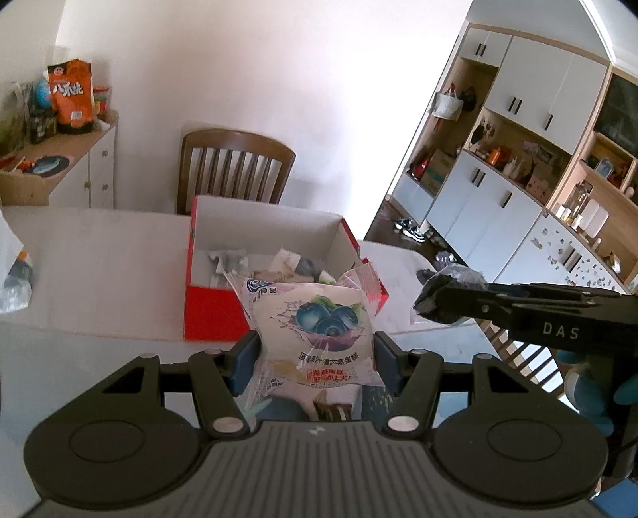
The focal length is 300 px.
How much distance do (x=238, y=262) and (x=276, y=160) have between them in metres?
0.777

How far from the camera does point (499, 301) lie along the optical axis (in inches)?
5.87

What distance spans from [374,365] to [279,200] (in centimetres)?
117.5

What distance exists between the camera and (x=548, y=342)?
11.7 centimetres

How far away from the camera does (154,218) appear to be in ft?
1.781

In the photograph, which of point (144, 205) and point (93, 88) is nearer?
point (93, 88)

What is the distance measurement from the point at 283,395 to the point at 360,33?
1.231m

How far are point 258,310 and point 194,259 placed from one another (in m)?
0.405

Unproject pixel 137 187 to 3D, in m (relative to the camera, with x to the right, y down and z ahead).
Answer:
(-0.759, -0.332, 1.078)

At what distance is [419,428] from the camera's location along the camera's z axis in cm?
5.7

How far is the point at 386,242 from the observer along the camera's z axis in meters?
2.570

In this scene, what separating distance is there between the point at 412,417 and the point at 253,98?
118.6cm

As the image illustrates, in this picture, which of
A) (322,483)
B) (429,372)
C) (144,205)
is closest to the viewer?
(322,483)

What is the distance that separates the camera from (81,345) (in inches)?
11.55

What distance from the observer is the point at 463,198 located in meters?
2.349

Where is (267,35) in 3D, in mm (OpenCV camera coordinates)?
(-175, -838, 839)

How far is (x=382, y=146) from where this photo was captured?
1.294 metres

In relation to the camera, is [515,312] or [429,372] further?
[515,312]

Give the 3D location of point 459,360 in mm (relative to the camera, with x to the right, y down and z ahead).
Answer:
(287, 190, 525)

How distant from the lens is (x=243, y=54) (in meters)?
0.867

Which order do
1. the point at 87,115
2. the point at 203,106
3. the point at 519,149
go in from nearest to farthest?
the point at 87,115 → the point at 203,106 → the point at 519,149

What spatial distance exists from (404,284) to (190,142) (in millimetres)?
892

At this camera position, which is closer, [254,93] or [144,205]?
[254,93]
